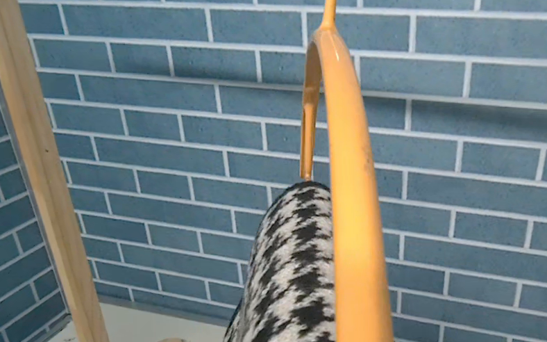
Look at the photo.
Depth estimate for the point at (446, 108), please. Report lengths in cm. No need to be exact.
53
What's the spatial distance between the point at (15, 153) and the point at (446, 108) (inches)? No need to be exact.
25
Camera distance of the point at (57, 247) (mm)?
557
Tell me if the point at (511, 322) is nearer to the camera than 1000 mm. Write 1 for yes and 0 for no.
1
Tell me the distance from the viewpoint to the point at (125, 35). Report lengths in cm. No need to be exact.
69
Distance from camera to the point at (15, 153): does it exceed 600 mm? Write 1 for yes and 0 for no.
1
